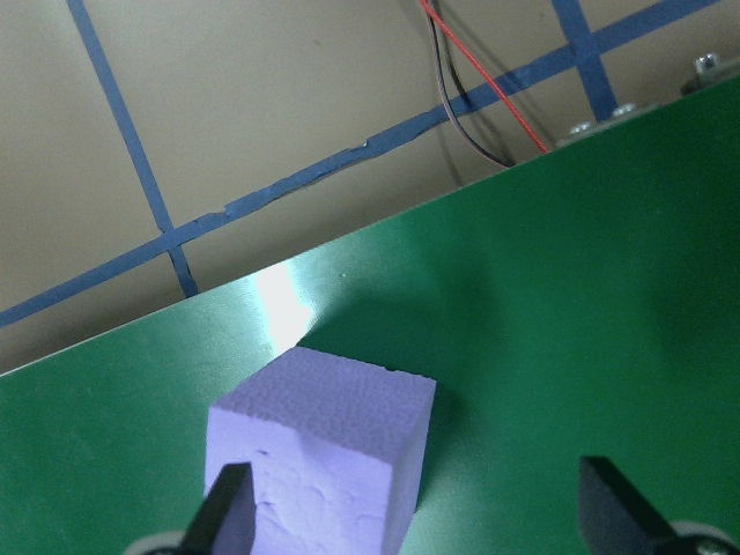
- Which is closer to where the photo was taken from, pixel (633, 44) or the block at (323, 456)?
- The block at (323, 456) sits closer.
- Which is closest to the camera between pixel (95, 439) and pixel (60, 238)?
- Pixel (95, 439) sits closer.
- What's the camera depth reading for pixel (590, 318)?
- Roughly 18.5 cm from the viewpoint.
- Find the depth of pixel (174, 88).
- Roughly 29.6 cm from the viewpoint.
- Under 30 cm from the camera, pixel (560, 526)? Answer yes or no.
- yes
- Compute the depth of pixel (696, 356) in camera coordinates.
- Approximately 17.6 cm.
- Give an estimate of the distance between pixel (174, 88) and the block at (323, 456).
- I get 22.8 cm.
